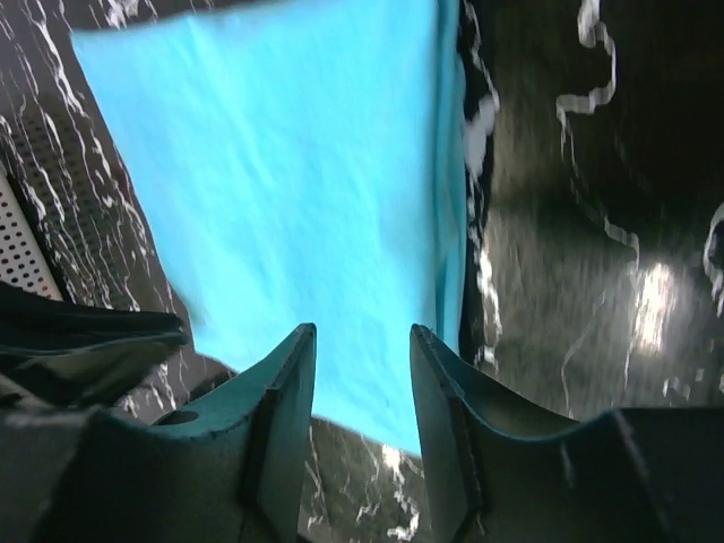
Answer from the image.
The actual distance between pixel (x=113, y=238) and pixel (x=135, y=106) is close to 7.2 in.
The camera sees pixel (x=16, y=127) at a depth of 16.1 in.
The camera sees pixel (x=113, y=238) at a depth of 15.2 in.
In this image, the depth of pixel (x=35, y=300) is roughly 10.8 in.
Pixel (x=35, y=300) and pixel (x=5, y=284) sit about 0.7 in from each other.
